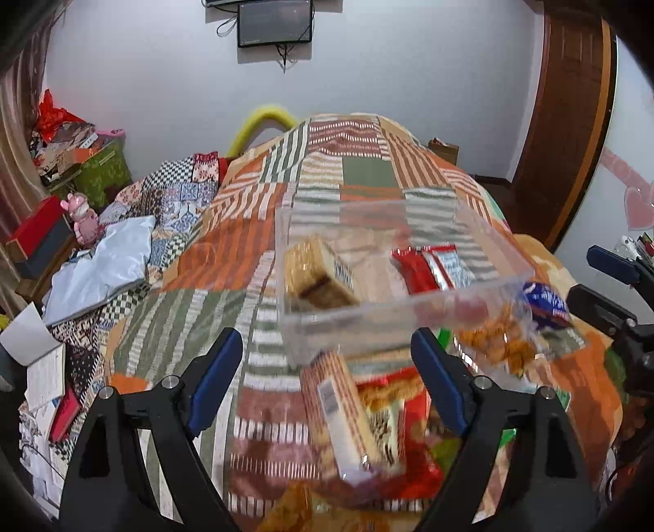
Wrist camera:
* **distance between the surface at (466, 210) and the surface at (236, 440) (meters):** 0.369
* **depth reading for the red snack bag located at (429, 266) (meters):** 0.271
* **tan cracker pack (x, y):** (315, 272)
